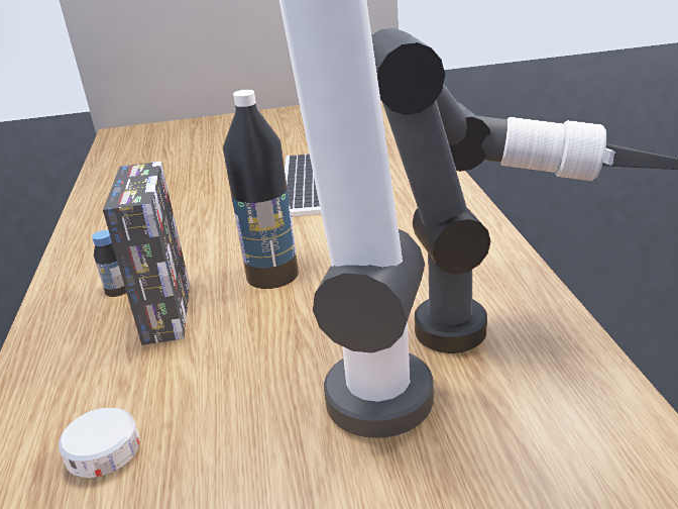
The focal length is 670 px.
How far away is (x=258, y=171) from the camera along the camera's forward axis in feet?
3.290

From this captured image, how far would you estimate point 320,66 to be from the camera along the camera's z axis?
2.002 feet

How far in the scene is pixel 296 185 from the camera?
4.651 ft

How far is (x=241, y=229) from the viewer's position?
1065mm

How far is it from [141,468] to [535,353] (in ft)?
1.697

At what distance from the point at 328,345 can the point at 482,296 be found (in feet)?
0.841

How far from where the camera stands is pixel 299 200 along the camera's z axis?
1351 mm

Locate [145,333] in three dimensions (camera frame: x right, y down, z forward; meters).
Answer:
(-0.279, 0.115, 0.990)

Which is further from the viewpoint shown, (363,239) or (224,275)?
(224,275)

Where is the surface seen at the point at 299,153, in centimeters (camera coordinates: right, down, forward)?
(-9.6, -24.4, 162.7)

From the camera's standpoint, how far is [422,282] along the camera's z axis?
1.080 m

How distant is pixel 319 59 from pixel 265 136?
0.400 m

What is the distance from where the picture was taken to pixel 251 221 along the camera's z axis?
1044mm

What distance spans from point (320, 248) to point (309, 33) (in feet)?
2.082

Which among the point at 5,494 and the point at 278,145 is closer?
the point at 5,494

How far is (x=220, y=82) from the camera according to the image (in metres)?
1.897
